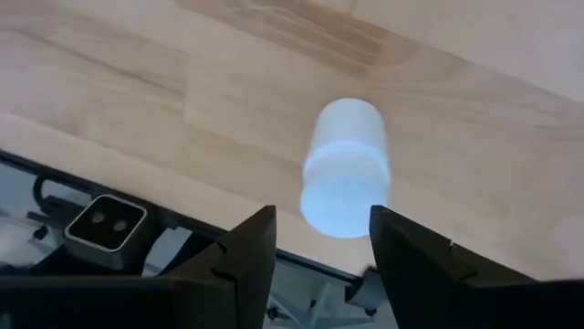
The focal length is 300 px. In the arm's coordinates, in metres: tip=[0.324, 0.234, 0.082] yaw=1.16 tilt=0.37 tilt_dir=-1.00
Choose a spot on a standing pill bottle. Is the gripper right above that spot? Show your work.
Standing pill bottle: pixel (346, 166)
Spot straight below the gripper: (325, 193)
Gap right in the picture ≈ 0.007 m
Gap up in the picture ≈ 0.009 m
Picture right, in the arm's axes = (cos(yaw), sin(yaw)) = (cos(1.16), sin(1.16)) = (0.399, 0.917)
Picture up, in the arm's axes = (-sin(yaw), cos(yaw)) = (-0.917, 0.399)
Move = gap right × picture right + gap up × picture up = 0.007 × (0.399, 0.917) + 0.009 × (-0.917, 0.399) = (-0.005, 0.010) m
New position = tip + move = (0.324, 0.234) + (-0.005, 0.010) = (0.319, 0.244) m
Distance to move = √((-0.005)² + 0.010²) = 0.011 m
Lined up (within 0.02 m)? 0.011 < 0.02, so yes
